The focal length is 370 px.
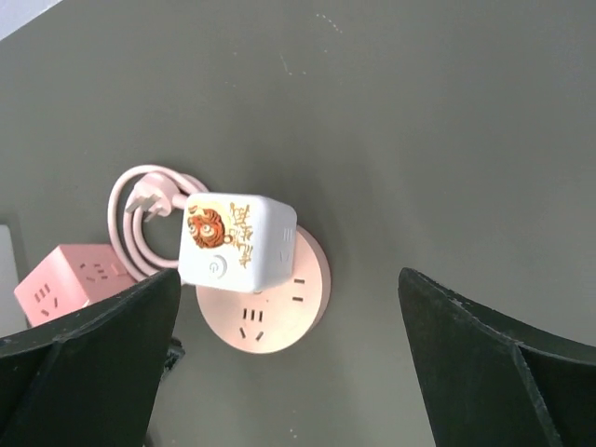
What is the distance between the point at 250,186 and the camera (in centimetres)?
30.7

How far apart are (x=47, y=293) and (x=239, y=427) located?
7.43 inches

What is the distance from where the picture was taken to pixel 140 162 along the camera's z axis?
340 mm

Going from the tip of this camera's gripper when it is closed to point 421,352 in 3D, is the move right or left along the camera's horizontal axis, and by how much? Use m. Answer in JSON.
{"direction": "right", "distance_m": 0.046}

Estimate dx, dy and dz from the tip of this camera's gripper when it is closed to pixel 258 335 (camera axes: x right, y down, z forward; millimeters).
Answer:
(-25, 60, 118)

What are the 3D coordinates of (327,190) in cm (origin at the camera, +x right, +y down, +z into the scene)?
(2.3, -2.9, 28.8)

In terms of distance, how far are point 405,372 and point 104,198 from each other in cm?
30.8

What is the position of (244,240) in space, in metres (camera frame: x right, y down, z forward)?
(-0.031, 0.008, 0.209)

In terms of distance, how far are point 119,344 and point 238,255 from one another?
0.376ft

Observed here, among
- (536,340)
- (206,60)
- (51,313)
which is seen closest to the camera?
(536,340)

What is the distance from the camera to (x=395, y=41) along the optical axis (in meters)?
0.28

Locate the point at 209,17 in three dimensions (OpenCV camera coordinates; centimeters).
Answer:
(-8.0, -18.9, 32.7)

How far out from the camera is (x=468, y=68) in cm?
26.3

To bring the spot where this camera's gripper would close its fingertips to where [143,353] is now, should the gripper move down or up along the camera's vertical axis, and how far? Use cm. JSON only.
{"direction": "down", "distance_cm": 1.9}

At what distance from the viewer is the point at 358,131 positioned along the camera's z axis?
0.28m

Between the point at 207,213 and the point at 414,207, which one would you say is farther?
the point at 414,207

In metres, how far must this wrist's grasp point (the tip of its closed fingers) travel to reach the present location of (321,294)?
0.12

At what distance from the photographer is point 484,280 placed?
253mm

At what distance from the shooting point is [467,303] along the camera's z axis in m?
0.11

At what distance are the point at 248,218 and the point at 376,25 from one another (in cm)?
19.2

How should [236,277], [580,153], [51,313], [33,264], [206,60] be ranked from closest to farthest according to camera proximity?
1. [236,277]
2. [580,153]
3. [51,313]
4. [206,60]
5. [33,264]

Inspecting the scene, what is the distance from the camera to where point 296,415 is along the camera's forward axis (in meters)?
0.28

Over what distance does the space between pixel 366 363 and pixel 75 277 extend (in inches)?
9.17

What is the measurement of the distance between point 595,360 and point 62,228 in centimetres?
41.5

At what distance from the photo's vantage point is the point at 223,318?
276 millimetres

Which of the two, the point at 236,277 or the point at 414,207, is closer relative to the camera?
the point at 236,277

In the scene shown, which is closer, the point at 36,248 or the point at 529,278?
the point at 529,278
